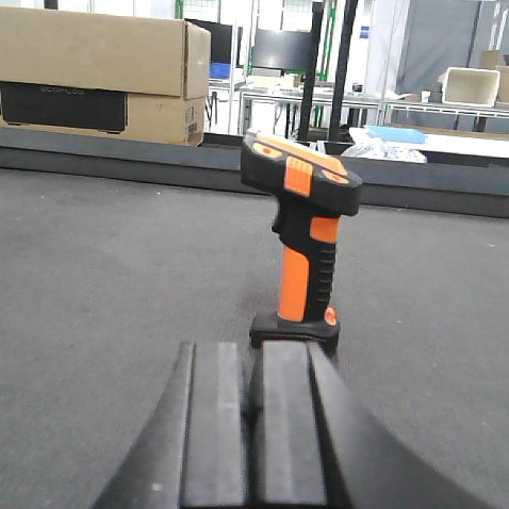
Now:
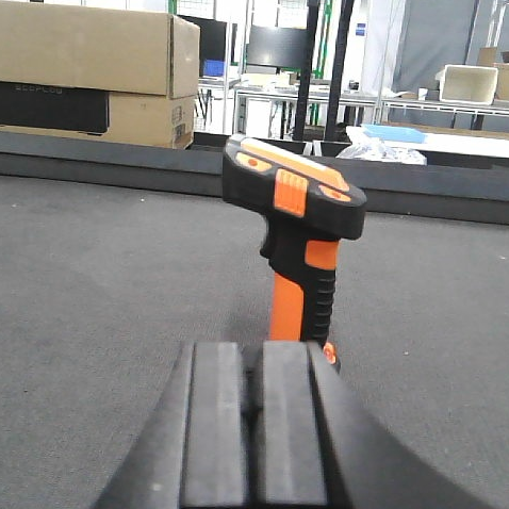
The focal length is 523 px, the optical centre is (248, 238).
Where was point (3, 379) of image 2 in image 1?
[52, 337]
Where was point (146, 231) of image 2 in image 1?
[164, 220]
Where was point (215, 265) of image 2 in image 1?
[228, 249]
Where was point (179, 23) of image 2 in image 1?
[193, 30]
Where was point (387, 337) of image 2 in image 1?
[382, 308]
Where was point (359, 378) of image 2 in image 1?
[357, 340]
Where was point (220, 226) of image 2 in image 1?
[232, 216]
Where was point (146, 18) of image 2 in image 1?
[162, 25]
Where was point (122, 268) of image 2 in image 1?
[146, 251]
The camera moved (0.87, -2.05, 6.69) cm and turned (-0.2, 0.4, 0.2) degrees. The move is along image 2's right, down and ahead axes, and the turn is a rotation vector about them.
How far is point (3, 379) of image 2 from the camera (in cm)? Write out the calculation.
In image 1: (52, 337)
Lens distortion: small
With the camera's turn undone = (52, 337) rotated by (0.2, -0.4, -0.2) degrees = (48, 336)
Disparity in x = 48 - 3 = 45 px
Pixels from centre = 48 - 248 = -200 px
Depth = (focal length * move right - pixels from centre * move ahead) / disparity = (523 * 0.87 - (-200) * 6.69) / 45 = (455.01 - (-1338)) / 45 = 1793.01 / 45 = 39.8 cm
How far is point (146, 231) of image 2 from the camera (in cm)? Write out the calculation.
In image 1: (164, 220)
Lens distortion: small
With the camera's turn undone = (164, 220) rotated by (0.2, -0.4, -0.2) degrees = (160, 218)
Disparity in x = 160 - 146 = 14 px
Pixels from centre = 160 - 248 = -88 px
Depth = (focal length * move right - pixels from centre * move ahead) / disparity = (523 * 0.87 - (-88) * 6.69) / 14 = (455.01 - (-588.72)) / 14 = 1043.73 / 14 = 74.6 cm
